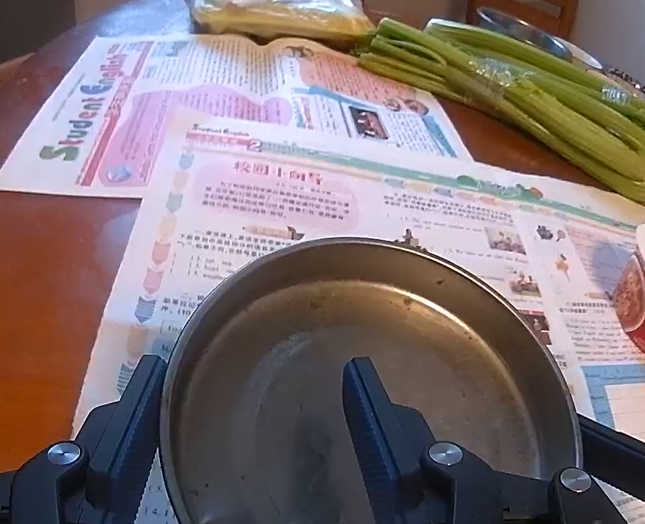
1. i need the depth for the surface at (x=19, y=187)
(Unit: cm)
It's roughly 24.6cm from the lens.
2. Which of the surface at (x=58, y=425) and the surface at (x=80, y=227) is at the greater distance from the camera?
The surface at (x=80, y=227) is more distant.
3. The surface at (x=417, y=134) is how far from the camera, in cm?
It's about 39.4cm away.
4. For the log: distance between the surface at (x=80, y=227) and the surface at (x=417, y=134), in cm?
My estimate is 29.4cm.
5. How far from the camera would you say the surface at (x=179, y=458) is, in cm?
About 10.5cm.
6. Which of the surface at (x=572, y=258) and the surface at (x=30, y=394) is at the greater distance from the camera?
The surface at (x=572, y=258) is deeper.
